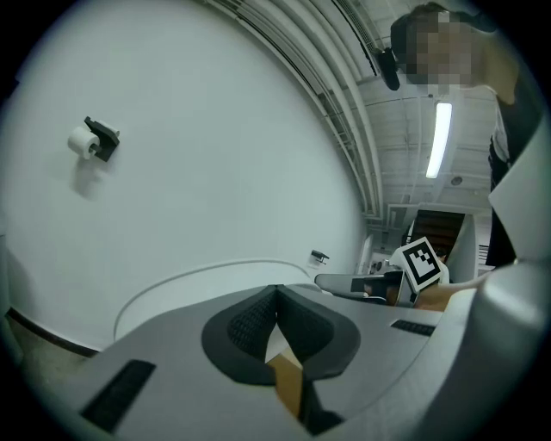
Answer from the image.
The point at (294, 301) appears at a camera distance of 3.2 in.
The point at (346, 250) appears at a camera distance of 85.4 in.
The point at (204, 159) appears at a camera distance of 21.3 in.
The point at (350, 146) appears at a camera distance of 60.0 in.
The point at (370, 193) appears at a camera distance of 82.6 in.
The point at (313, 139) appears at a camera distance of 45.3 in.
